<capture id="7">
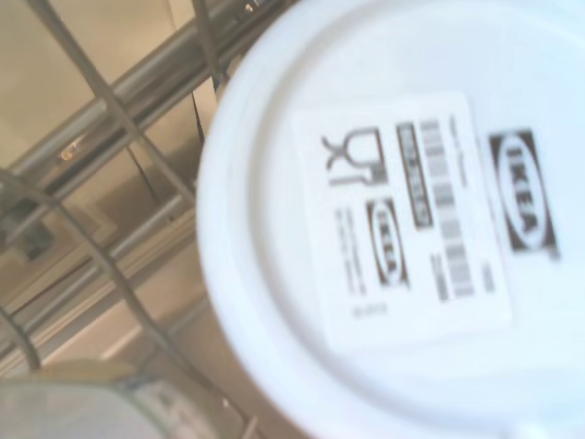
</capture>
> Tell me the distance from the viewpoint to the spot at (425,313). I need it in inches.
~3.8 inches
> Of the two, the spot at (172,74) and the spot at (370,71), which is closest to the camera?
the spot at (370,71)
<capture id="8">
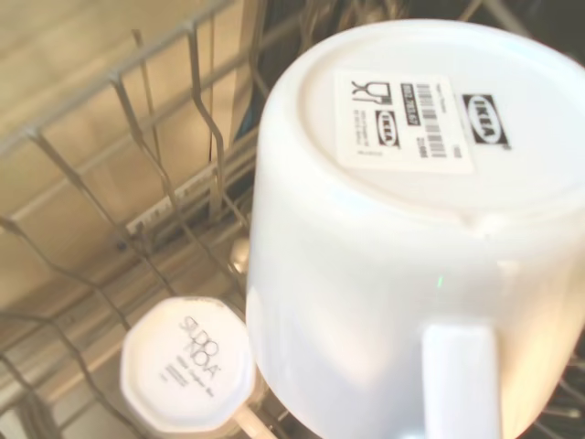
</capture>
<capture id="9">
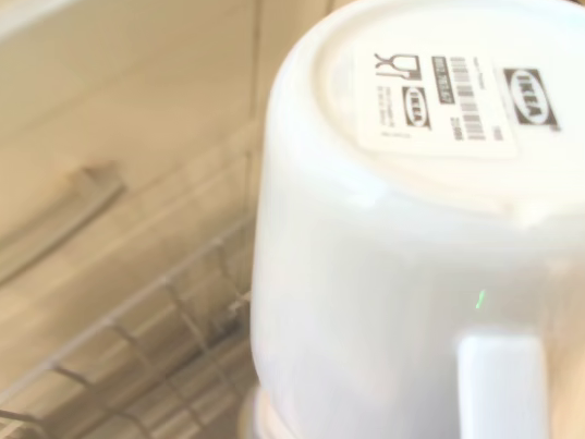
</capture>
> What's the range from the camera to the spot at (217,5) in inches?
~11.9 inches
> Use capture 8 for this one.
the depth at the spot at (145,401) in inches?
~9.2 inches
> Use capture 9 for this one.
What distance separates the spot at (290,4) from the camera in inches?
~13.3 inches
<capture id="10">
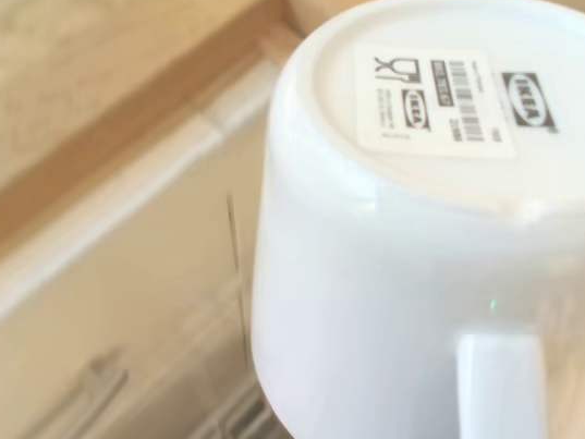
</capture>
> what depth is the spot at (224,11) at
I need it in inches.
~12.7 inches
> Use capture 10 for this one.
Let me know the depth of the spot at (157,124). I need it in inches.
~12.4 inches
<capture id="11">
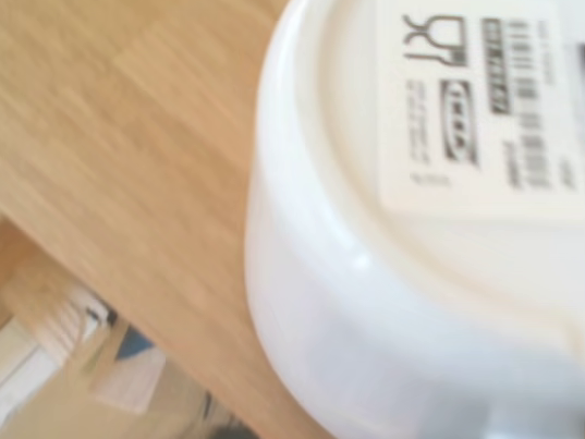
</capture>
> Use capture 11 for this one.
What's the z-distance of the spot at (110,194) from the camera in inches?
~7.0 inches
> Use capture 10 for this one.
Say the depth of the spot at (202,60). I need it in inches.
~12.5 inches
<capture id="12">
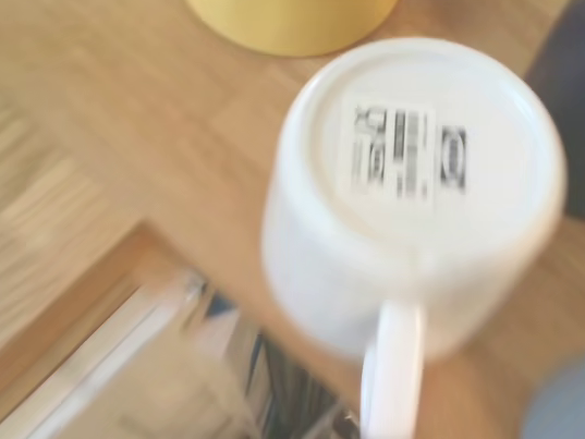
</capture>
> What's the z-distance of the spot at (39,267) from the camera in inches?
~10.5 inches
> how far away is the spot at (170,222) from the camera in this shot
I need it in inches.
~10.8 inches
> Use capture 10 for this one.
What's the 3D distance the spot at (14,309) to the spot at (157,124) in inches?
~4.2 inches
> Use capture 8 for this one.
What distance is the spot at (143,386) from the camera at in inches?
~9.2 inches
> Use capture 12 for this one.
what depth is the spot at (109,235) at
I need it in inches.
~10.7 inches
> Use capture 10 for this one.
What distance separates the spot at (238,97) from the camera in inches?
~13.2 inches
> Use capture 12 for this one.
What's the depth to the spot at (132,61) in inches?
~11.8 inches
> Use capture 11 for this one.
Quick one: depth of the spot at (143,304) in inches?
~6.6 inches
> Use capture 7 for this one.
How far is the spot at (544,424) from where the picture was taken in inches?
~3.7 inches
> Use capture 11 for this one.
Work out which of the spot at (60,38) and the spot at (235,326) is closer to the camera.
the spot at (235,326)
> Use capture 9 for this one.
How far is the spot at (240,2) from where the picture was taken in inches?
~12.2 inches
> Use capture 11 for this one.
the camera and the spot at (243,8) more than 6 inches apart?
yes
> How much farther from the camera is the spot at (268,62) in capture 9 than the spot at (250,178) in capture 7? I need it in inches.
10.5 inches
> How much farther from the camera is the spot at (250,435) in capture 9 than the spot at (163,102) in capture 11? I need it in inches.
7.0 inches
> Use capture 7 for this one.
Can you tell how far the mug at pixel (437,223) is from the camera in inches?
~3.9 inches
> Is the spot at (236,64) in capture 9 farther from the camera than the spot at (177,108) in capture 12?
yes
